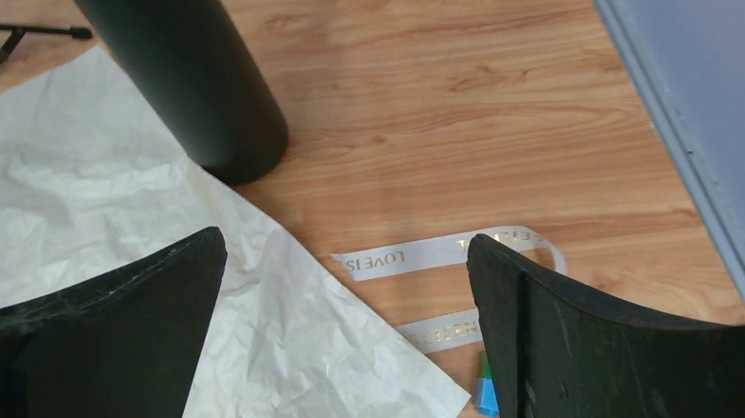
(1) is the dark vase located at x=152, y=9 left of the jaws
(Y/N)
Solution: Y
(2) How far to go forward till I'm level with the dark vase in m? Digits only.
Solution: 0.149
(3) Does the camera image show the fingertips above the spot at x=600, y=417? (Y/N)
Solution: Y
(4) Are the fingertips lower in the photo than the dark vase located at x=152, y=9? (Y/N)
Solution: Y
